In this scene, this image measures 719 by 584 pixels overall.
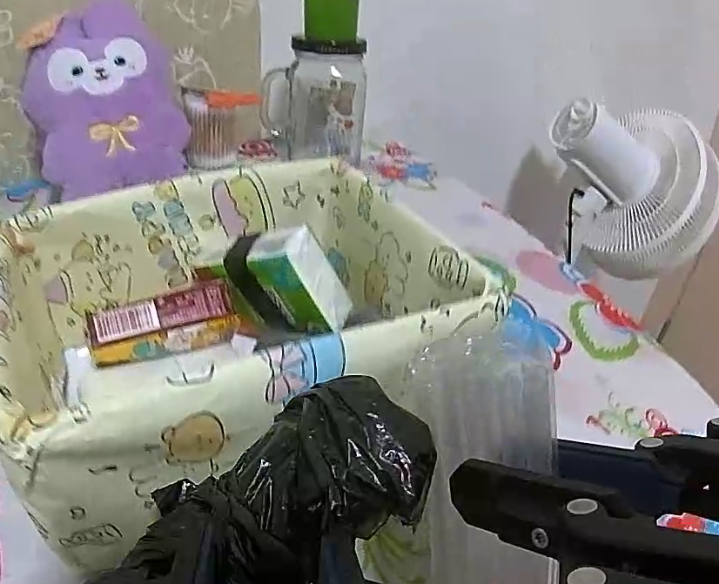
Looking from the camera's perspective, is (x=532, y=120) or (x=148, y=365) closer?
(x=148, y=365)

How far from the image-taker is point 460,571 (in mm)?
150

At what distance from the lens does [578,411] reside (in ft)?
0.987

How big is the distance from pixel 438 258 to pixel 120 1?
1.459ft

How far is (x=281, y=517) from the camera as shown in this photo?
0.372 feet

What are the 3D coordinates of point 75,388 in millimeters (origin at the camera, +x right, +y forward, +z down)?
(-151, 253, 48)

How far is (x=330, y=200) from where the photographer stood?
0.315 m

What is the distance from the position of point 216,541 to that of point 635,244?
2.469ft

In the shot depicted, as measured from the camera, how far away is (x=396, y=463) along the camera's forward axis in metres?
0.126

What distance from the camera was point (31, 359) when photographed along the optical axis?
182mm

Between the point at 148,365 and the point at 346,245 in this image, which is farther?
the point at 346,245

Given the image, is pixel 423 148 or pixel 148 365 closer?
pixel 148 365

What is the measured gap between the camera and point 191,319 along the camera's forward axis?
0.246m

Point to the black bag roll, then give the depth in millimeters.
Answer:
[299, 488], 118 millimeters

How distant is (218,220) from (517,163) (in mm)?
689

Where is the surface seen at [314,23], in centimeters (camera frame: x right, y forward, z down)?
(-3.0, 46.1, -25.6)

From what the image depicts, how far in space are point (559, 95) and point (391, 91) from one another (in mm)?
333

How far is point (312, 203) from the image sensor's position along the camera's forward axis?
313mm
